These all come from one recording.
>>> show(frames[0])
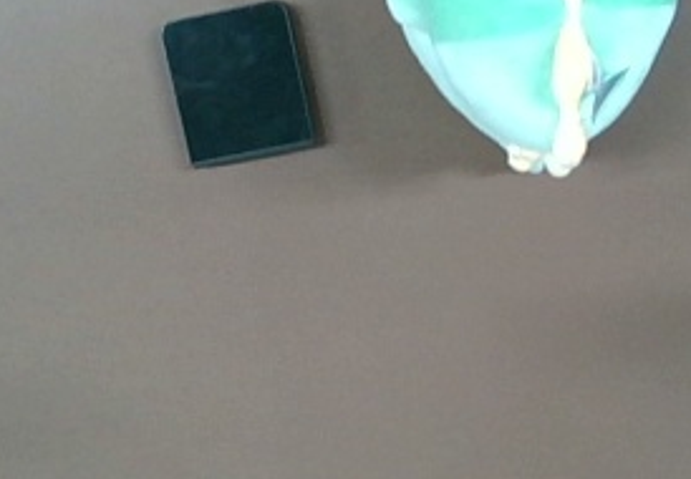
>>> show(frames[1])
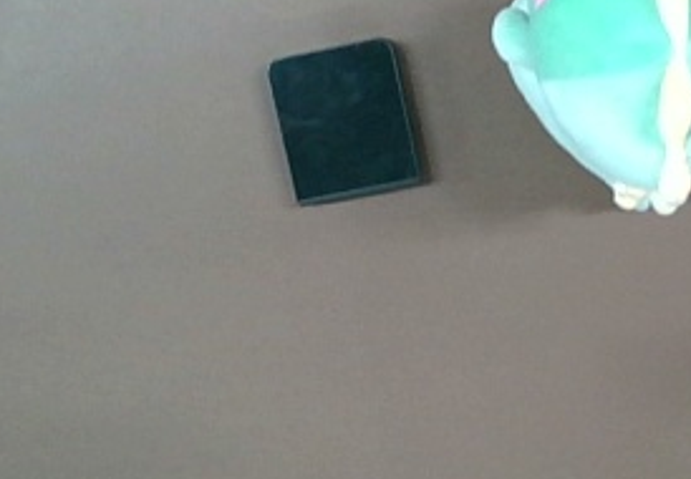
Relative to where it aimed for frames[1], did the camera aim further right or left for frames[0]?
Right
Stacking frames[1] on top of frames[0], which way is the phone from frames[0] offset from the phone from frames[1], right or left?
Left
